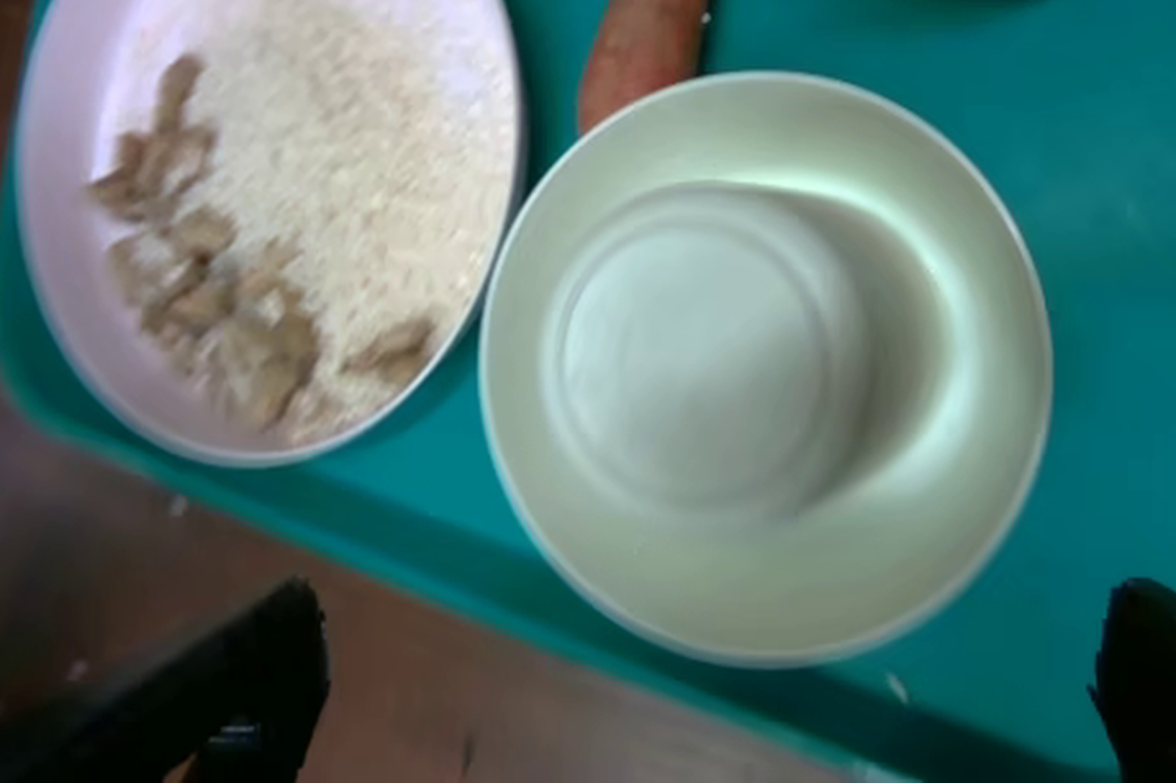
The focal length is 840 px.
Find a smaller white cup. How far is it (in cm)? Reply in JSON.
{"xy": [704, 345], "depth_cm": 12.9}
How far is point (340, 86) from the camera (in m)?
0.246
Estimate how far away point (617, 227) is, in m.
0.134
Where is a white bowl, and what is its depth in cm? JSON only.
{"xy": [977, 478], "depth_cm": 15.9}
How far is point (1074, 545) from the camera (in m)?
0.194
